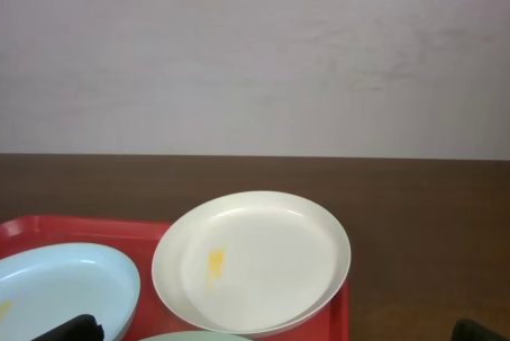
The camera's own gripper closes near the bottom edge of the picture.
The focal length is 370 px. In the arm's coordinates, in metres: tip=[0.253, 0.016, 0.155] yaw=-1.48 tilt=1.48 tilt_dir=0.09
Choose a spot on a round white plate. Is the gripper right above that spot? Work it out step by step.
Round white plate: at (252, 254)
Where the gripper would land: below the picture
Gap right in the picture ≈ -0.028 m
Gap up in the picture ≈ 0.230 m
Picture right, in the arm's axes = (cos(yaw), sin(yaw)) = (cos(-1.48), sin(-1.48)) = (0.091, -0.996)
Picture up, in the arm's axes = (-sin(yaw), cos(yaw)) = (0.996, 0.091)
Move = gap right × picture right + gap up × picture up = -0.028 × (0.091, -0.996) + 0.230 × (0.996, 0.091) = (0.227, 0.049) m
Goal = tip + move = (0.253, 0.016) + (0.227, 0.049) = (0.480, 0.065) m
Distance to move = √(0.227² + 0.049²) = 0.232 m
Lined up (within 0.02 m)? 0.232 ≥ 0.02, so no
